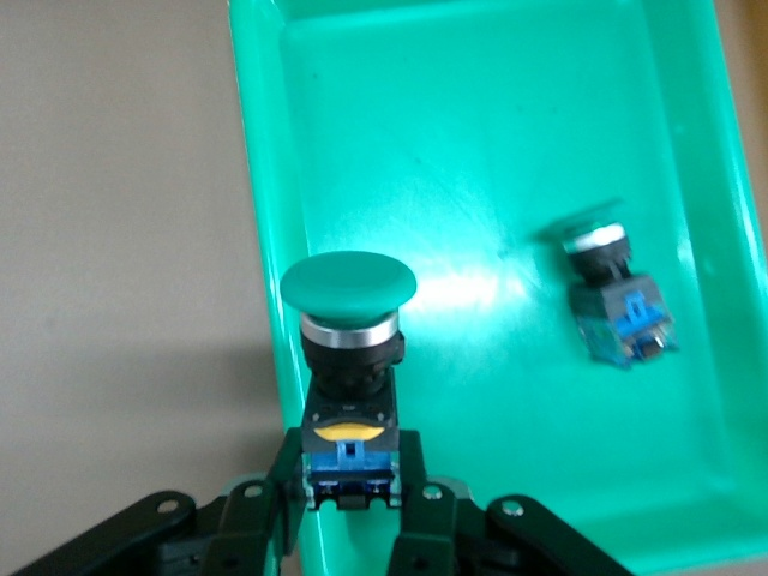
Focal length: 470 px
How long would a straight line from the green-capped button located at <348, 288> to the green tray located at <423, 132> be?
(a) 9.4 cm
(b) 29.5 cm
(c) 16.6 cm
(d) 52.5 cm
(c)
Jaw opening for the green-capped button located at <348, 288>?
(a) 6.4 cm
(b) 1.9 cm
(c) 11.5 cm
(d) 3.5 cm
(d)
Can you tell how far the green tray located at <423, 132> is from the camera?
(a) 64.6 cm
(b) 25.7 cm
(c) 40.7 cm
(b)
